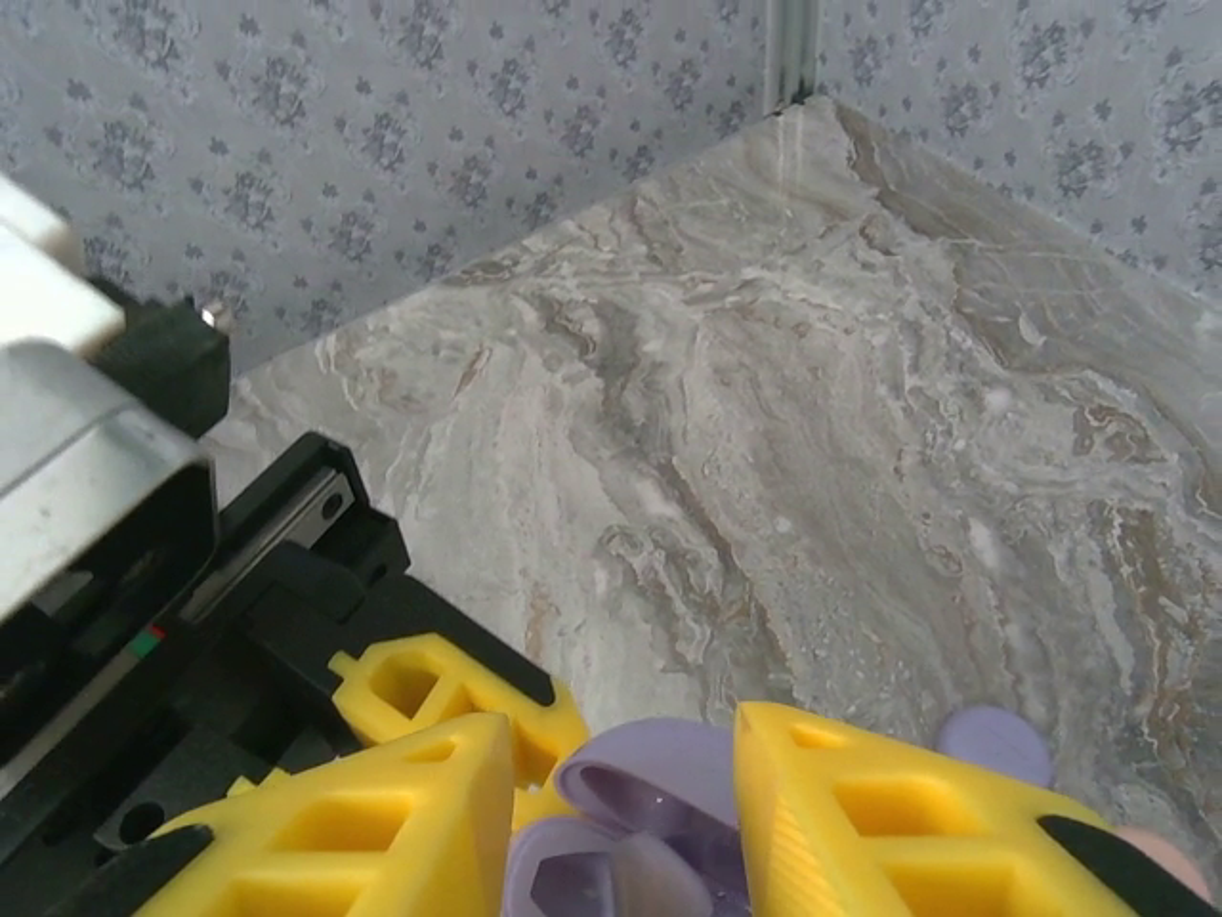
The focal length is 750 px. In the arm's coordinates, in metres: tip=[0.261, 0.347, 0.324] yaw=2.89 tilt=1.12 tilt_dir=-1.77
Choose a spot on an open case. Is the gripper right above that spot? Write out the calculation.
Open case: pixel (657, 780)
Going straight down, the gripper lands at: (637, 782)
Offset right in the image ≈ 0.003 m
Offset up in the image ≈ 0.001 m
Image right, in the arm's axes = (cos(yaw), sin(yaw)) = (cos(2.89), sin(2.89)) = (-0.969, 0.249)
Image up, in the arm's axes = (-sin(yaw), cos(yaw)) = (-0.249, -0.969)
Move = offset right × image right + offset up × image up = 0.003 × (-0.969, 0.249) + 0.001 × (-0.249, -0.969) = (-0.003, 0.000) m
Goal = tip + move = (0.261, 0.347) + (-0.003, 0.000) = (0.258, 0.347) m
Distance to move = √((-0.003)² + 0.000²) = 0.003 m
Lined up (within 0.02 m)? 0.003 < 0.02, so yes
